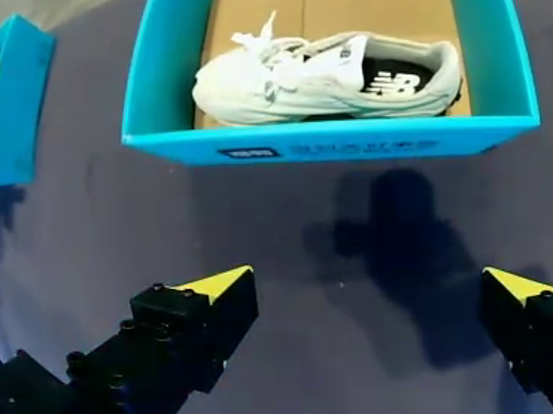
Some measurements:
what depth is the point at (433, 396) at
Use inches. 13.1 in.
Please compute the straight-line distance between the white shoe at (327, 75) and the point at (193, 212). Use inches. 9.7 in.
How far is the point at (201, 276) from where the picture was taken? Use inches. 15.7 in.
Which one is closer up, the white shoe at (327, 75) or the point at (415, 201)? The white shoe at (327, 75).
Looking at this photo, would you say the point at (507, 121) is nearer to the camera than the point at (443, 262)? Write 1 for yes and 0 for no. 1
